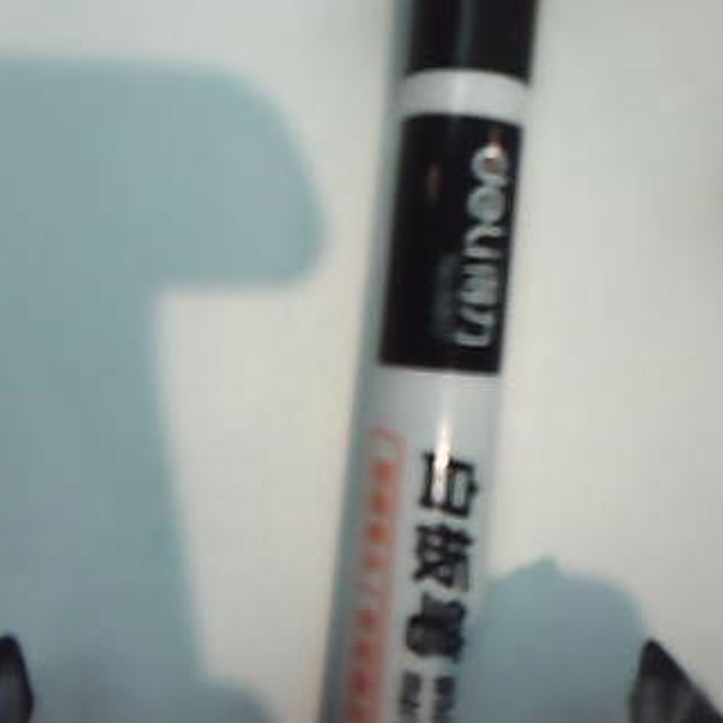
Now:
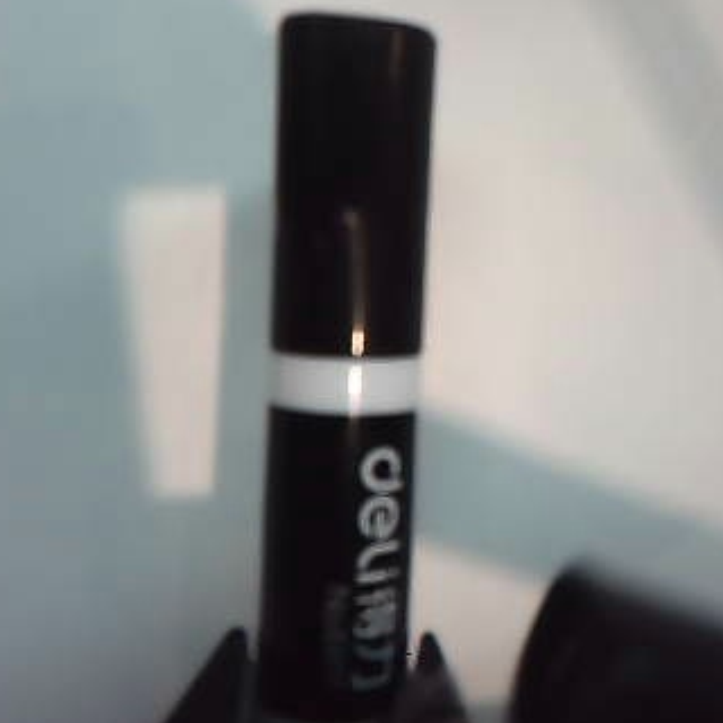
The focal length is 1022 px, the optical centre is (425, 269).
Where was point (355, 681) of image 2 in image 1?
on the gripper
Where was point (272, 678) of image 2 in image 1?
on the gripper
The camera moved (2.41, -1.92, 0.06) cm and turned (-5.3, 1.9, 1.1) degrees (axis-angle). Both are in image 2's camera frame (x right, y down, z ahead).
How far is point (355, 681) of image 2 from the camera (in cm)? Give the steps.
Same point in image 1: it moves with the camera, so can't triangulate
Depth by eye ≈ 8.4 cm
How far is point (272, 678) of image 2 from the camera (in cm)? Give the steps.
Same point in image 1: it moves with the camera, so can't triangulate
Depth by eye ≈ 8.5 cm
